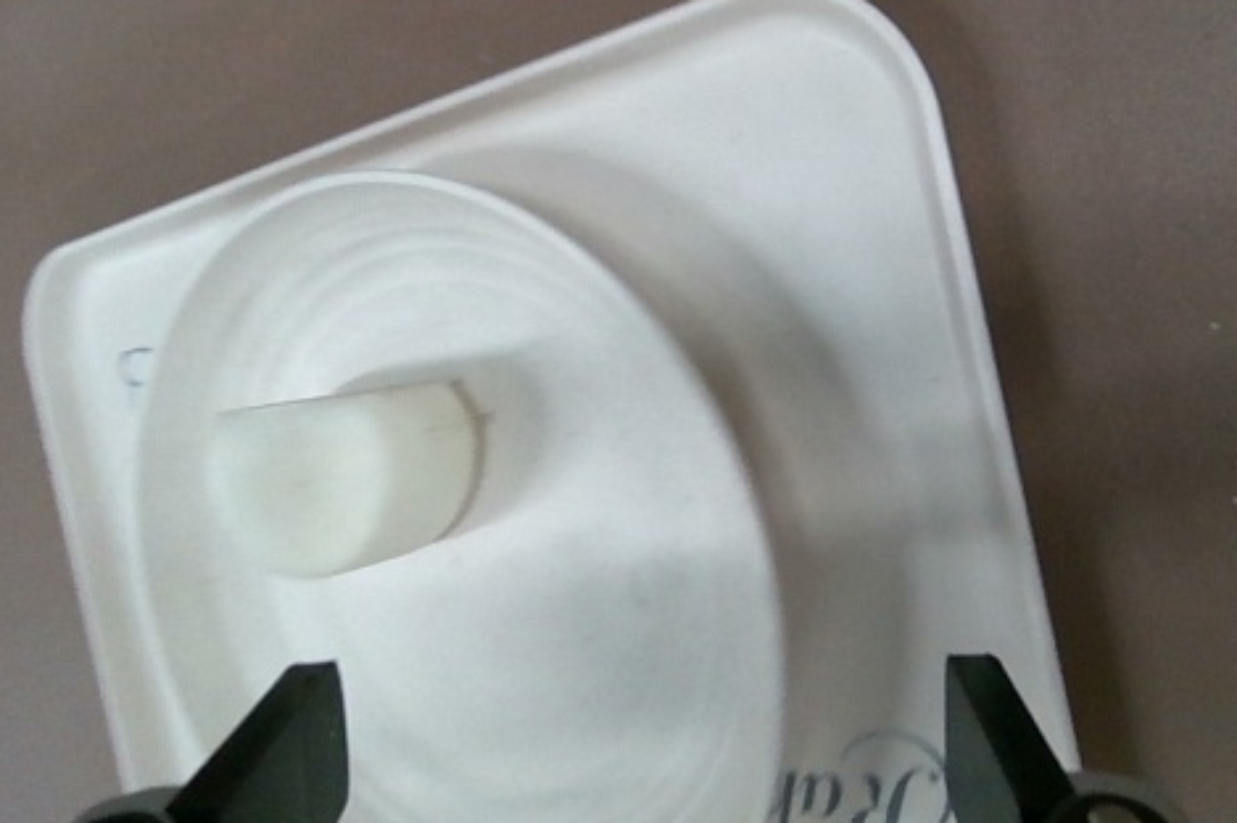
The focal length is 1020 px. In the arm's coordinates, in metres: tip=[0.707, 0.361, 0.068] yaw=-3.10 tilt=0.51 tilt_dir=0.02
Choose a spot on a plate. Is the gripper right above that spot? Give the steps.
Plate: at (563, 671)
Where the gripper would land: (814, 547)
Gap right in the image ≈ -0.068 m
Gap up in the image ≈ -0.043 m
Image right, in the arm's axes = (cos(yaw), sin(yaw)) = (cos(-3.10), sin(-3.10)) = (-0.999, -0.042)
Image up, in the arm's axes = (-sin(yaw), cos(yaw)) = (0.042, -0.999)
Move = gap right × image right + gap up × image up = -0.068 × (-0.999, -0.042) + (-0.043) × (0.042, -0.999) = (0.066, 0.046) m
Goal = tip + move = (0.707, 0.361) + (0.066, 0.046) = (0.773, 0.407) m
Distance to move = √(0.066² + 0.046²) = 0.080 m
Lined up (within 0.02 m)? 0.080 ≥ 0.02, so no
